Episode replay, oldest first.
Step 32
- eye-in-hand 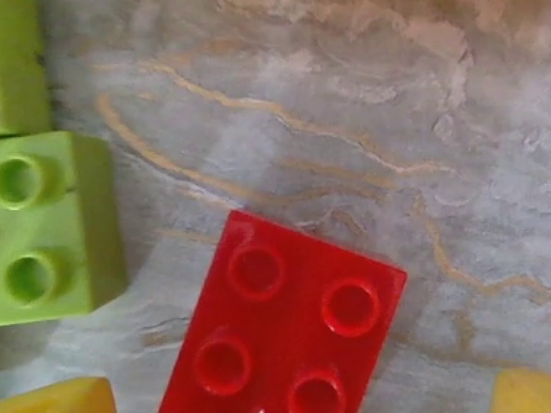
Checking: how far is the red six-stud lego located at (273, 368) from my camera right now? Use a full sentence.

The distance between the lens and the red six-stud lego located at (273, 368) is 0.097 m.

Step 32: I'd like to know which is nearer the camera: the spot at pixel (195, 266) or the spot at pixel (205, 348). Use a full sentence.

Checking the spot at pixel (195, 266) against the spot at pixel (205, 348), the one with less depth is the spot at pixel (205, 348).

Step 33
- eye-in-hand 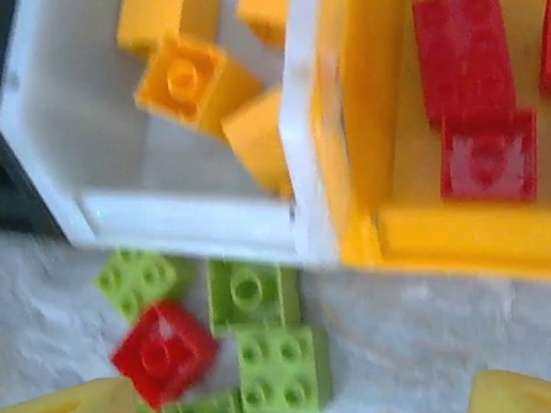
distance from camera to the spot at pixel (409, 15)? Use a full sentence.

Looking through the camera, the spot at pixel (409, 15) is about 0.234 m away.

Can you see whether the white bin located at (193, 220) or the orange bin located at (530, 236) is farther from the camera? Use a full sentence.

Measured from the camera, the farther of the white bin located at (193, 220) and the orange bin located at (530, 236) is the white bin.

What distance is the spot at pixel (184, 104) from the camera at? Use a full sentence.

Measured from the camera, the spot at pixel (184, 104) is 0.228 m away.

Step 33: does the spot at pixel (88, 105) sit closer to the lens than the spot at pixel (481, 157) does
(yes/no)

No

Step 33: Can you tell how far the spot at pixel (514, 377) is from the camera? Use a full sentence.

The spot at pixel (514, 377) appears at a camera distance of 0.087 m.

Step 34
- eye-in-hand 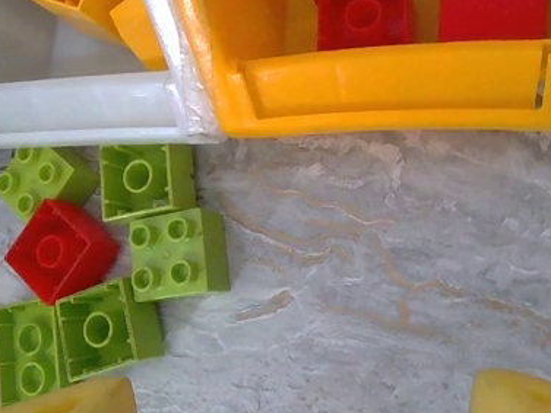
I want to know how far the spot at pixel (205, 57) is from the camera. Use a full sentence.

Judging by eye, the spot at pixel (205, 57) is 0.181 m from the camera.

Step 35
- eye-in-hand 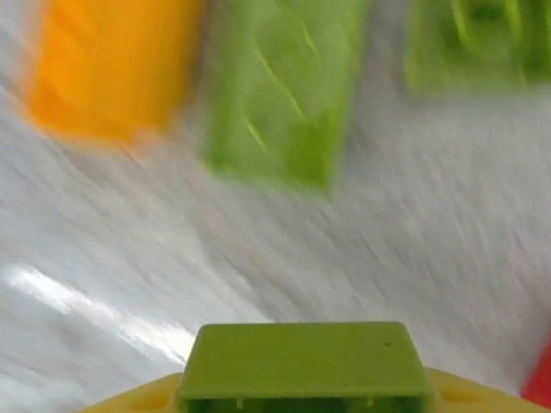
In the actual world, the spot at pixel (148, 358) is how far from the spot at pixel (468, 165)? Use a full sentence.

The vector from the spot at pixel (148, 358) to the spot at pixel (468, 165) has a length of 0.098 m.

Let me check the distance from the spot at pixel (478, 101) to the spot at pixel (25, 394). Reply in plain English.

Straight-line distance, the spot at pixel (478, 101) to the spot at pixel (25, 394): 0.145 m.

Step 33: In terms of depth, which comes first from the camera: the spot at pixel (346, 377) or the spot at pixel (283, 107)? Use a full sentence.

In the comparison between the spot at pixel (346, 377) and the spot at pixel (283, 107), the closer to the camera is the spot at pixel (283, 107).

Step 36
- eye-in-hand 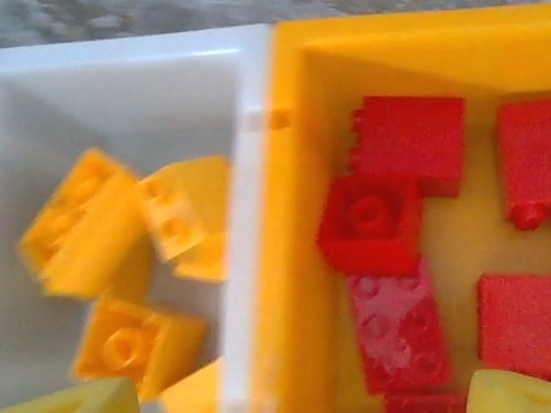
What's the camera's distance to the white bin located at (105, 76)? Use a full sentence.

From where the picture was taken, the white bin located at (105, 76) is about 0.214 m away.

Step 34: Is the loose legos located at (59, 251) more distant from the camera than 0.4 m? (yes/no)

No

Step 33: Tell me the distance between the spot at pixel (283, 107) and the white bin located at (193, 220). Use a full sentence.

Between the spot at pixel (283, 107) and the white bin located at (193, 220), the distance is 0.070 m.

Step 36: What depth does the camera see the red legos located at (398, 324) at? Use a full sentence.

The camera is separated from the red legos located at (398, 324) by 0.210 m.

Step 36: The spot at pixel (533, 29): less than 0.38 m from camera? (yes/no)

Yes

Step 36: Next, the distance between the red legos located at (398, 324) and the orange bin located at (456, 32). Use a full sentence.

The vector from the red legos located at (398, 324) to the orange bin located at (456, 32) has a length of 0.105 m.

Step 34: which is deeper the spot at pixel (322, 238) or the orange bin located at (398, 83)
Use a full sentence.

Out of the spot at pixel (322, 238) and the orange bin located at (398, 83), the one further from the camera is the spot at pixel (322, 238).

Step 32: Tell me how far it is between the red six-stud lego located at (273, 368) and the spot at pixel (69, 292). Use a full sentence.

Between the red six-stud lego located at (273, 368) and the spot at pixel (69, 292), the distance is 0.037 m.

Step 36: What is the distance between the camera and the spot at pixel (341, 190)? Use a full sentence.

The z-distance from the camera to the spot at pixel (341, 190) is 0.214 m.

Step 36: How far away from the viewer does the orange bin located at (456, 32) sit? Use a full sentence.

The image puts the orange bin located at (456, 32) at a depth of 0.170 m.

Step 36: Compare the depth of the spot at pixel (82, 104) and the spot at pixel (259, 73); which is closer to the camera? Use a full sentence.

Of the spot at pixel (82, 104) and the spot at pixel (259, 73), the lower depth value goes to the spot at pixel (259, 73).

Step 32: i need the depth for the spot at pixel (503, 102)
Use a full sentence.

The spot at pixel (503, 102) is at a depth of 0.111 m.

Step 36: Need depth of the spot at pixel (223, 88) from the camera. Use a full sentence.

Judging by eye, the spot at pixel (223, 88) is 0.216 m from the camera.

